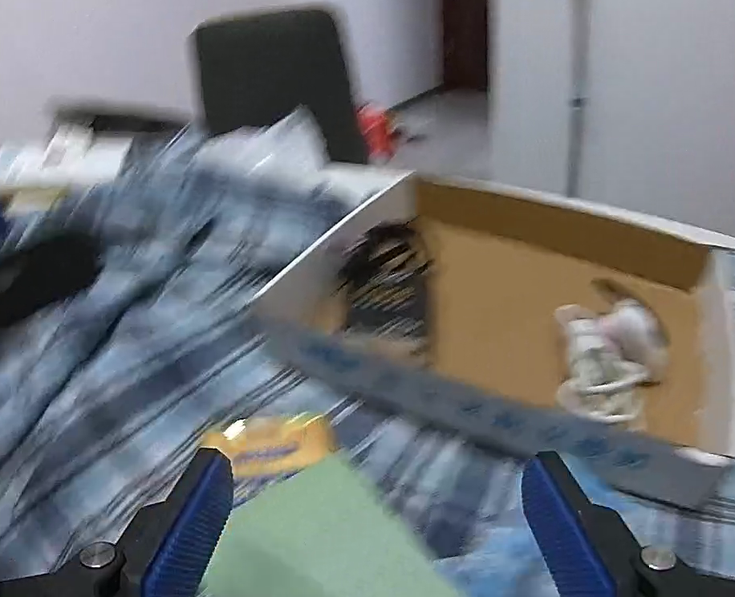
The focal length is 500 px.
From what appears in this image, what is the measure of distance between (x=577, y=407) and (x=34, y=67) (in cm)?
177.8

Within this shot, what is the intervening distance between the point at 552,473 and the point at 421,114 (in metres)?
3.624

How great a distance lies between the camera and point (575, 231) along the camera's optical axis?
0.323 m

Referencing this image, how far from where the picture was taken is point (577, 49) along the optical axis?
3.648 feet

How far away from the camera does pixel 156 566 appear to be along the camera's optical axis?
2.72 inches

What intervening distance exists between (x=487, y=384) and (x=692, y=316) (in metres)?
0.161

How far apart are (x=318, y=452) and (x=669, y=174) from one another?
134.4 centimetres

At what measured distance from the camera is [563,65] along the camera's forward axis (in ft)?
3.779

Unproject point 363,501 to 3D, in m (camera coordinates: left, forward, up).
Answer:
(0.001, 0.162, -0.071)

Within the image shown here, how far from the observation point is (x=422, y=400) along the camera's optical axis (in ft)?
0.718

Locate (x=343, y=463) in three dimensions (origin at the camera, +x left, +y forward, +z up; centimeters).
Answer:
(0.9, 17.6, -6.1)

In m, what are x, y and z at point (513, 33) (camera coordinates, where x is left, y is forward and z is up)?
(-0.398, 1.176, 0.735)

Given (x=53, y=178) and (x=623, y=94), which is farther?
(x=623, y=94)

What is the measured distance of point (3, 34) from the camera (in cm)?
107.4

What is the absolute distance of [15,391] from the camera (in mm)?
248

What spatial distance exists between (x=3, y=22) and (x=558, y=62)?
5.501ft

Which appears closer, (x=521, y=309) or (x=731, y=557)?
(x=731, y=557)

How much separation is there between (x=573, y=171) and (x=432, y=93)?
2923mm

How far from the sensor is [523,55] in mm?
1199

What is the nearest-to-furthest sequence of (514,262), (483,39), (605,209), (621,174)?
(514,262) → (605,209) → (621,174) → (483,39)

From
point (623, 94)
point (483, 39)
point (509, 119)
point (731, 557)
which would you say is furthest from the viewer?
point (483, 39)

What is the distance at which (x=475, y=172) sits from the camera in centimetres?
249.5

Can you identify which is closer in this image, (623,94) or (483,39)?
(623,94)
